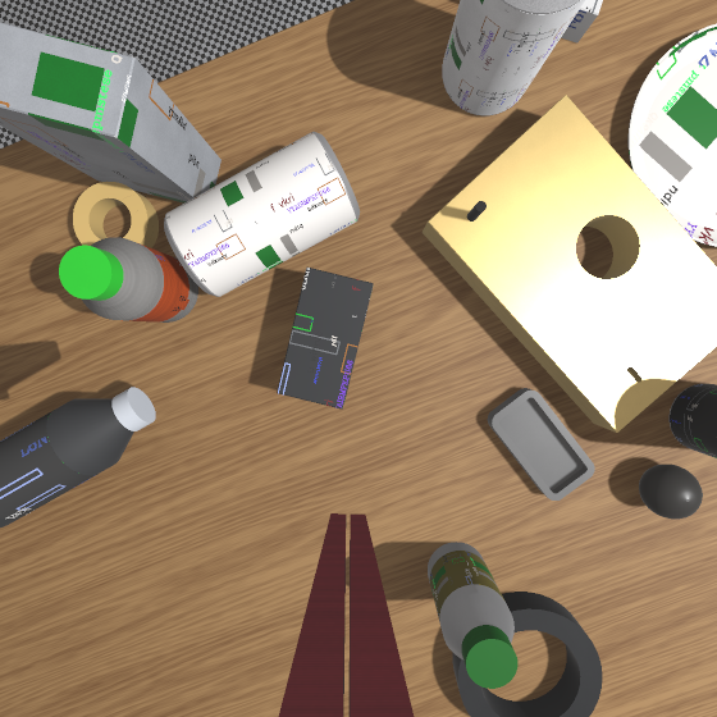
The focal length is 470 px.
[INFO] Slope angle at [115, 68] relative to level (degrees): 0
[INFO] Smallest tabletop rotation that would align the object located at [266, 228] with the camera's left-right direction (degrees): 28
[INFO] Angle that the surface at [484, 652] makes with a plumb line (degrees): 90
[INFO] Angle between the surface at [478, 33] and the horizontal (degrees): 90
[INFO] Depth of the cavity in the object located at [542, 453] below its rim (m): 0.008
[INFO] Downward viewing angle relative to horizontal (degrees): 87
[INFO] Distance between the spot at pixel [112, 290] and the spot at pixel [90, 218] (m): 0.119
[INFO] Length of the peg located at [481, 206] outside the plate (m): 0.027
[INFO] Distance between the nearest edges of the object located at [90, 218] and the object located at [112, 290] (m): 0.005
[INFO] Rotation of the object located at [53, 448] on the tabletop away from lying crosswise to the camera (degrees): 29
